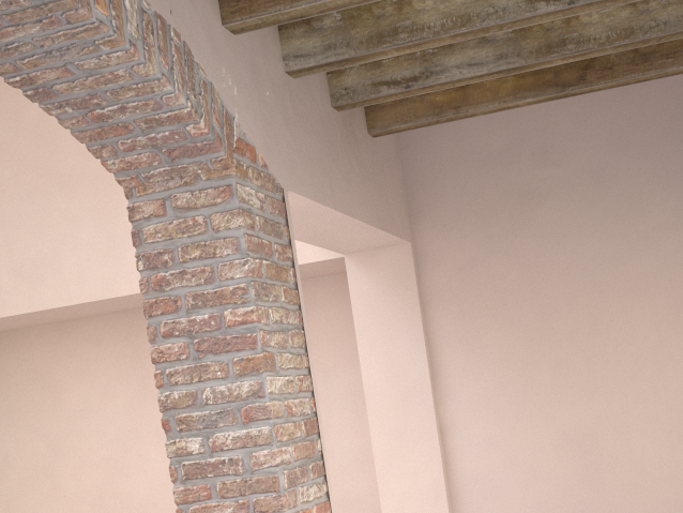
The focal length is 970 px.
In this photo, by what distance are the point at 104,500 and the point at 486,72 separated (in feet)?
13.6

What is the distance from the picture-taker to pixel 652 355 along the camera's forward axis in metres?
5.00

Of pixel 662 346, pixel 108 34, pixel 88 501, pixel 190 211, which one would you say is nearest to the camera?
pixel 108 34

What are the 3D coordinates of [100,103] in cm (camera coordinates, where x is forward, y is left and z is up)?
(302, 69, 42)

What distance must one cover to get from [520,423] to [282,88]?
2330 mm

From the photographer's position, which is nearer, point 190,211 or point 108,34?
point 108,34

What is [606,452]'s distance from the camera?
502 centimetres

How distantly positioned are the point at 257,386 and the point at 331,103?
1646 mm

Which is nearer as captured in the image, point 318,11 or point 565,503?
point 318,11

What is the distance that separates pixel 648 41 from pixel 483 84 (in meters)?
0.91

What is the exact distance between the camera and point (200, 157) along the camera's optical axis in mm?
3254

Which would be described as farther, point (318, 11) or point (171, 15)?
point (318, 11)

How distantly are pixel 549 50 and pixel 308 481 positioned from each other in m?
2.03

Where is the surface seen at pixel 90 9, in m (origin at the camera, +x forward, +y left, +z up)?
(2.61, 0.60, 0.58)

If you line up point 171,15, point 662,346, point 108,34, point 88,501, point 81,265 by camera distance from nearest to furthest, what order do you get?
point 108,34
point 171,15
point 662,346
point 81,265
point 88,501

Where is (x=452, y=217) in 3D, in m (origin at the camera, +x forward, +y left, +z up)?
(5.41, -0.61, 0.20)

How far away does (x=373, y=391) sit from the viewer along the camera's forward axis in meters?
5.38

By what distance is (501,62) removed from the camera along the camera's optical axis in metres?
4.20

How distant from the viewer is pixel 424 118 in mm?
4839

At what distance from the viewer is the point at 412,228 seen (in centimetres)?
548

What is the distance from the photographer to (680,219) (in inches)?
198

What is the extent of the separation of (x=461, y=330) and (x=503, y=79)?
4.44ft

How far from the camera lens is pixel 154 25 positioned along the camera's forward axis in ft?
9.69
